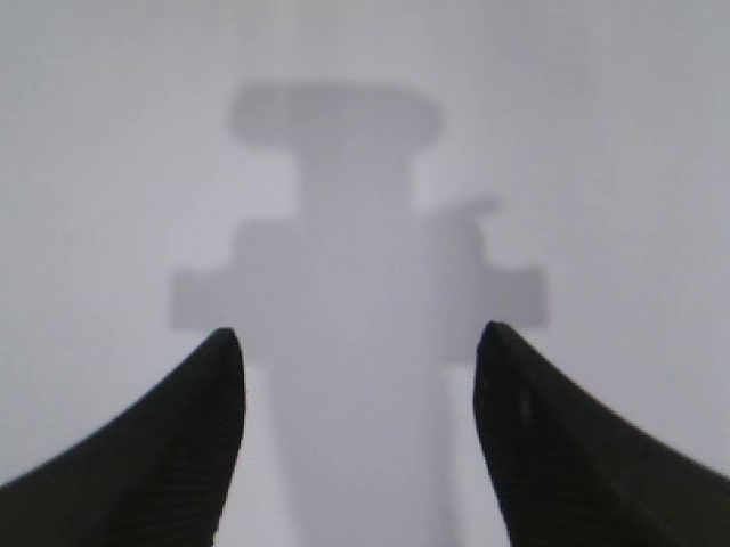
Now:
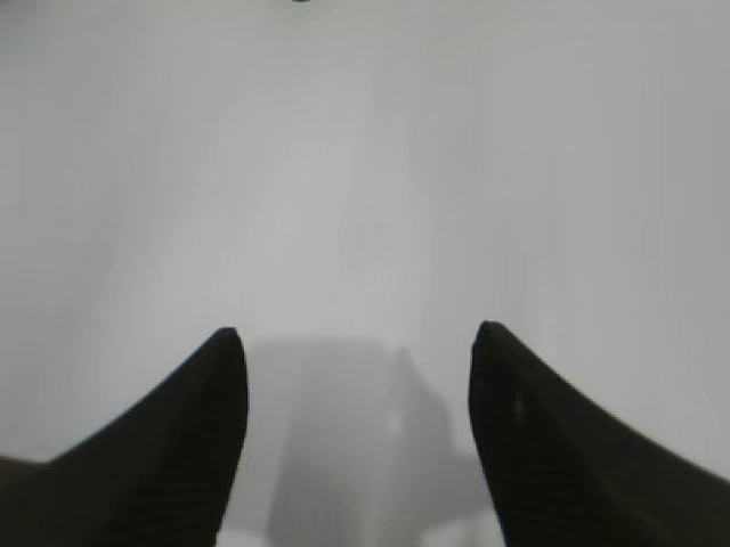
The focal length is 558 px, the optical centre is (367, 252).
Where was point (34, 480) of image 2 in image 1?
on the gripper
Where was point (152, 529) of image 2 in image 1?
on the gripper
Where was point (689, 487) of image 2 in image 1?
on the gripper
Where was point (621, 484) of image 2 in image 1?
on the gripper
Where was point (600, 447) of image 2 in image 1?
on the gripper
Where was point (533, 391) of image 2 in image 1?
on the gripper
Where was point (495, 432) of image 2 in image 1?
on the gripper
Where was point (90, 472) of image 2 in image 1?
on the gripper
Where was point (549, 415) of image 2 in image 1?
on the gripper
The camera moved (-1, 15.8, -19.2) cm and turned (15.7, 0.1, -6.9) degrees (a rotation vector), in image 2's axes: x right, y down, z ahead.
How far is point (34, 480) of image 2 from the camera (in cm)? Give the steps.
Same point in image 1: it moves with the camera, so can't triangulate
Estimated depth ≈ 6.7 cm
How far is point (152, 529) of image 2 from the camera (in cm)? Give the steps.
Same point in image 1: it moves with the camera, so can't triangulate
Estimated depth ≈ 7.0 cm
